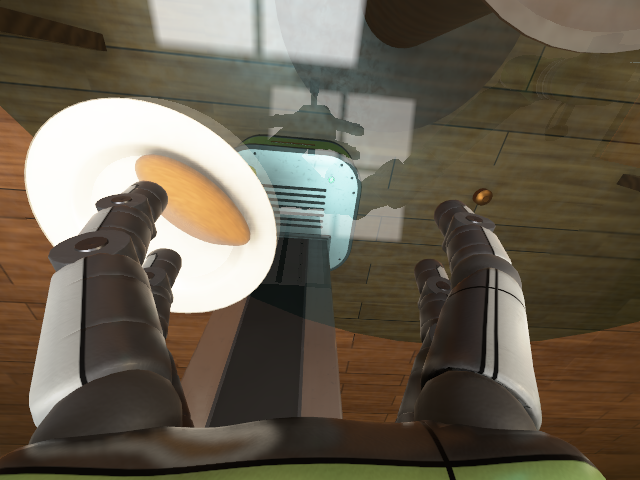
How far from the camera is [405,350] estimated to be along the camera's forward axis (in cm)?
161.7

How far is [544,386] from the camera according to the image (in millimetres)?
1856

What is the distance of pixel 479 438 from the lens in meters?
0.034

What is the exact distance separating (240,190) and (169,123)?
0.277 feet

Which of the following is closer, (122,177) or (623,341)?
(122,177)

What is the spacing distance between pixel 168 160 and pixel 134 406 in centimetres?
25.0

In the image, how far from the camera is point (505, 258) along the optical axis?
8.3 cm

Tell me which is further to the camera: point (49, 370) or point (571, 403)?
point (571, 403)

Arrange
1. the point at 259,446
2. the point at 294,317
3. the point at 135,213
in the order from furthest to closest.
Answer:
the point at 294,317, the point at 135,213, the point at 259,446

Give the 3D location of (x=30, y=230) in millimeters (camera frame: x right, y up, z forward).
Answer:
(-1296, 43, 1139)

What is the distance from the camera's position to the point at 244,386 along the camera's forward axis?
0.431 m

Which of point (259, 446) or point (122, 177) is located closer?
point (259, 446)

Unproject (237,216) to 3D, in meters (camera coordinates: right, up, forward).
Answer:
(-0.084, 0.024, 0.260)

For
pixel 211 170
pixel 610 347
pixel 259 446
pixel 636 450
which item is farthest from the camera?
pixel 636 450

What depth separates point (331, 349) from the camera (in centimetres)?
50.8

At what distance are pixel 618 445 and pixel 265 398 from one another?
3873mm

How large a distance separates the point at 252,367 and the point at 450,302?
47.6 centimetres

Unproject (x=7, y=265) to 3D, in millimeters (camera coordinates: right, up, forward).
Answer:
(-1513, -123, 1232)

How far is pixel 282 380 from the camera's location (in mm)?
446

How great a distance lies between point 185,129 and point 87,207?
156 mm

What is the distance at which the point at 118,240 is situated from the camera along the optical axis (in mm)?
72

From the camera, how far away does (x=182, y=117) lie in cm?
23.0

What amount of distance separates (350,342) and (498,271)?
162.6cm
